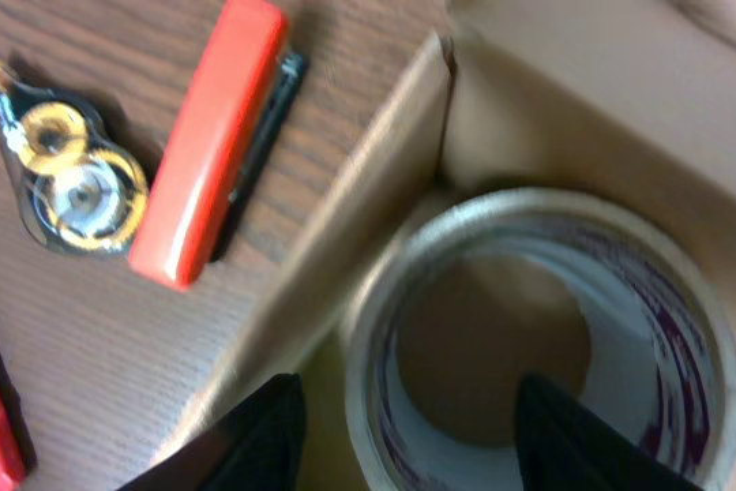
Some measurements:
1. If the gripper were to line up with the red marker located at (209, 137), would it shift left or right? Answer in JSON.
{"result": "left"}
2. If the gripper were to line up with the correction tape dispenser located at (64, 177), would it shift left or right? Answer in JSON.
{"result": "left"}
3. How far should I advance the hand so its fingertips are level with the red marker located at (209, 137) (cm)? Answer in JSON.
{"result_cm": 7.1}
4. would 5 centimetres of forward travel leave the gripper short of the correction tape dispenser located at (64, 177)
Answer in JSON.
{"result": true}
